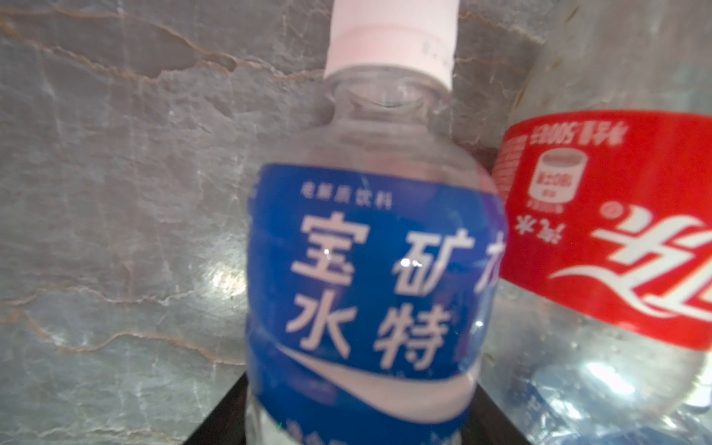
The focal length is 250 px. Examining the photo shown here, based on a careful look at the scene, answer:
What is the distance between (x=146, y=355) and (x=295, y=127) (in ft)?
0.34

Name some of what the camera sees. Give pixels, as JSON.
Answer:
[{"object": "blue-labelled bottle", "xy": [366, 270]}]

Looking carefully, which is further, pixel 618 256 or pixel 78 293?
pixel 78 293

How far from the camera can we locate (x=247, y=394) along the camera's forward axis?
6.7cm

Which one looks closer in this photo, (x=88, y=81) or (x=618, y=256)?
(x=618, y=256)

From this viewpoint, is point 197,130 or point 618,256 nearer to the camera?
point 618,256

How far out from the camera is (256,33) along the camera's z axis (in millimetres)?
89

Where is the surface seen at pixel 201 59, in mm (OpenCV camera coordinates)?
(-53, -53, 88)

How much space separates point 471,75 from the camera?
0.10 m

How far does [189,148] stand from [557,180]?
4.59 inches

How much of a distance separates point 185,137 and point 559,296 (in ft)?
0.41

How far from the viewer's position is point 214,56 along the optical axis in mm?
88

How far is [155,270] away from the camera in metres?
0.10

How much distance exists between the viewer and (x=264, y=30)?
89mm

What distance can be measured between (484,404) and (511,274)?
0.03 metres

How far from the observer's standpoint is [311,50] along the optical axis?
0.302ft

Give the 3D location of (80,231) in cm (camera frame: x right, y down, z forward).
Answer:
(-9.9, 0.3, 9.1)

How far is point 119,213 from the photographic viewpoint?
0.09 m
